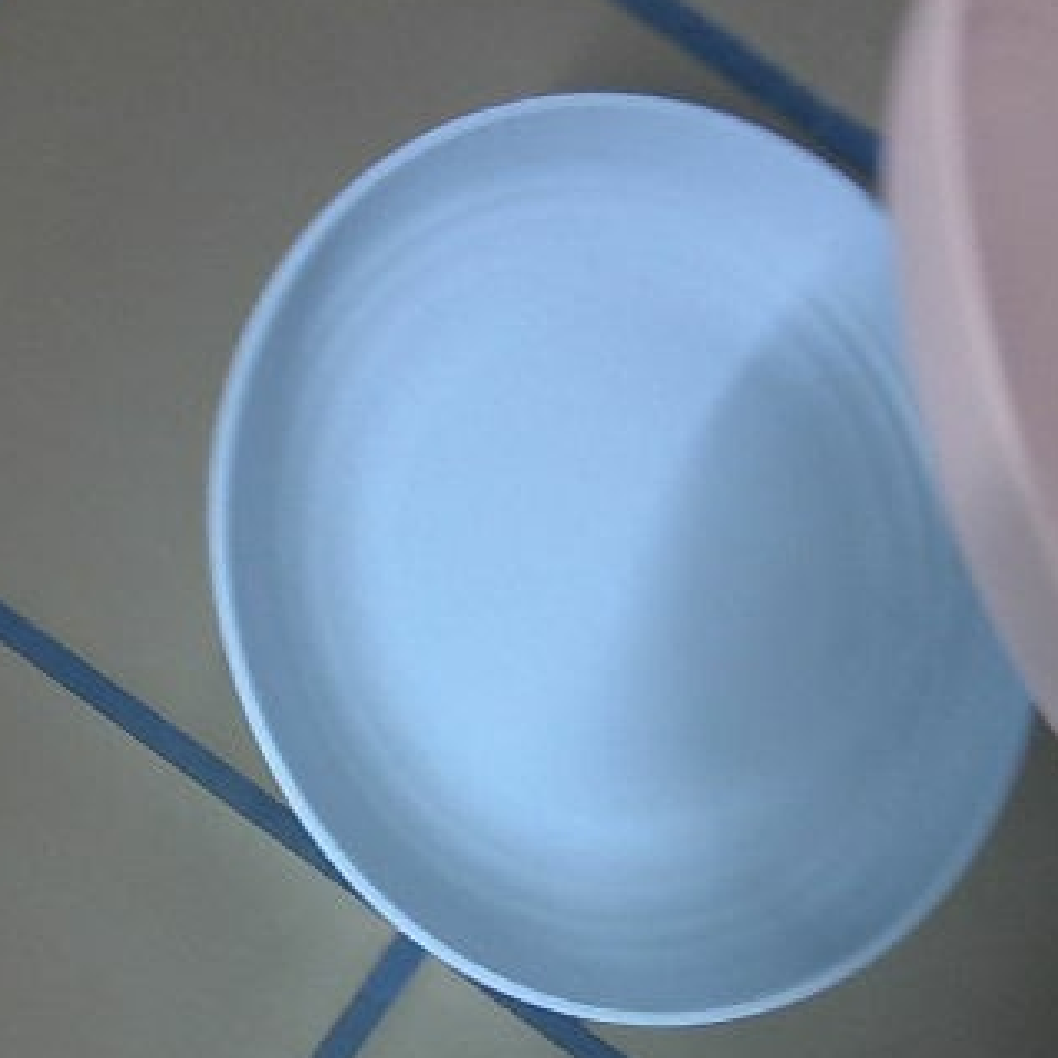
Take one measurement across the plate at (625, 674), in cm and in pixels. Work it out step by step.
Real size: about 20.6 cm
Edge pixels: (463, 121), (726, 1015)
Size in the image = sqrt((726 - 463)^2 + (1015 - 121)^2) = 932 px
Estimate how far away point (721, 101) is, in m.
0.381
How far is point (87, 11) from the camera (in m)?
0.399
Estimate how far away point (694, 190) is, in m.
0.352
